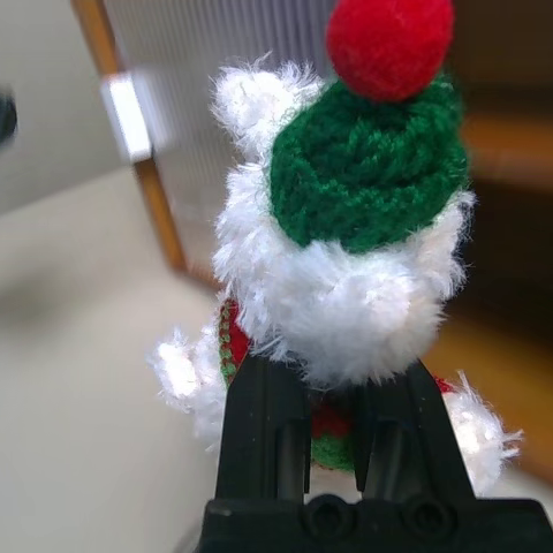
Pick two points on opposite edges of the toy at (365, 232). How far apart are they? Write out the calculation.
Actual size ≈ 4.5 cm
Opposite edges: (227, 200), (456, 254)
Apparent size = √((456 − 227)² + (254 − 200)²) = 235 px
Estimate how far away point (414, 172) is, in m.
0.07
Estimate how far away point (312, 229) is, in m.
0.07
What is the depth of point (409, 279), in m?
0.07
